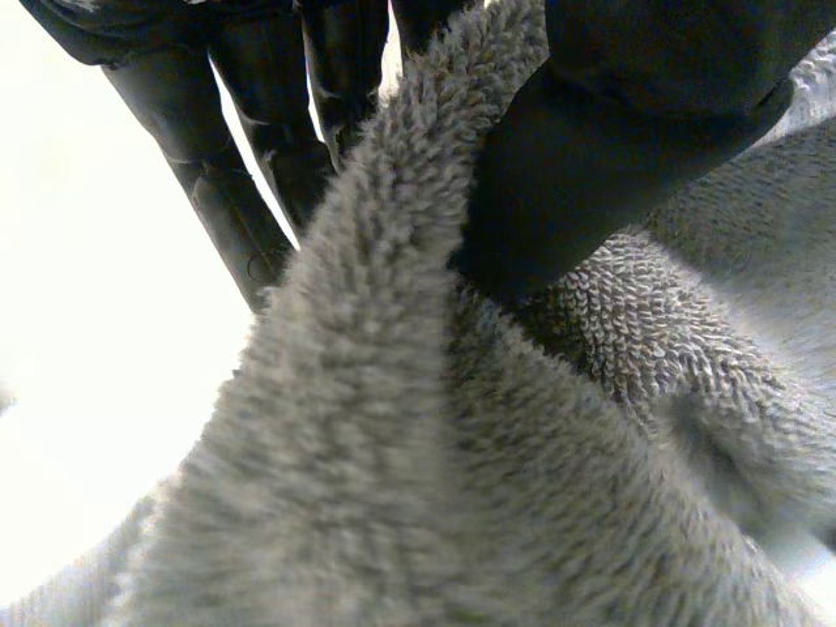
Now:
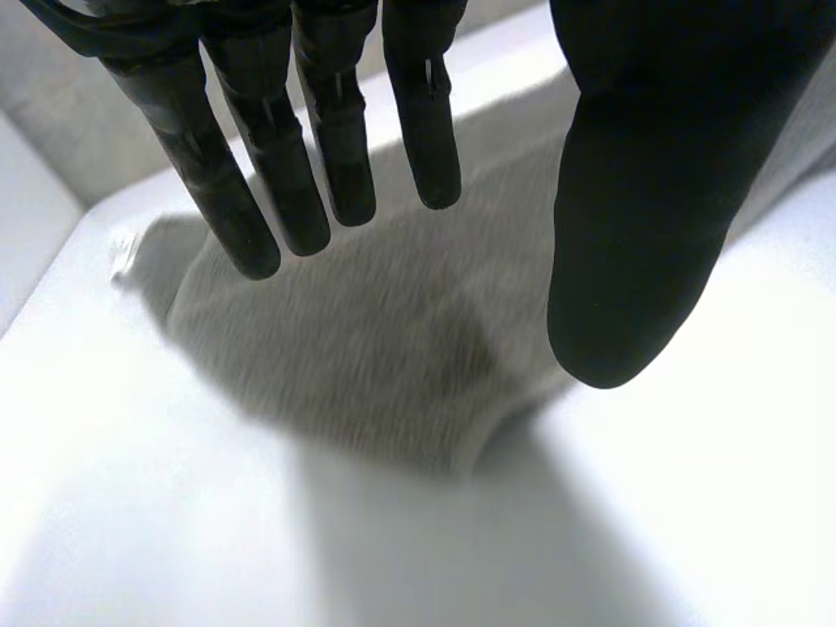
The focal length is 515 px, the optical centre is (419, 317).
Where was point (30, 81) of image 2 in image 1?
out of view
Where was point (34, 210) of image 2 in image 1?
out of view
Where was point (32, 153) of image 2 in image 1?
out of view
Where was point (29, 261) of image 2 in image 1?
out of view
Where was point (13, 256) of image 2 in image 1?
out of view
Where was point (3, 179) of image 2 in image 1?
out of view
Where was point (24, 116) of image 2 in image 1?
out of view
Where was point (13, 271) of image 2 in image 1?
out of view
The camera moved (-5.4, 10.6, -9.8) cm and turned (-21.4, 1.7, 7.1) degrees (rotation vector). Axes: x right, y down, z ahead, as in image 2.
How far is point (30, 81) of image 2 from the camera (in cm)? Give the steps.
Same point in image 1: out of view, so can't triangulate
Depth ~ 62.3 cm
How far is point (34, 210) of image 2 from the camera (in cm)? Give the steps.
Same point in image 1: out of view, so can't triangulate
Depth ~ 60.2 cm
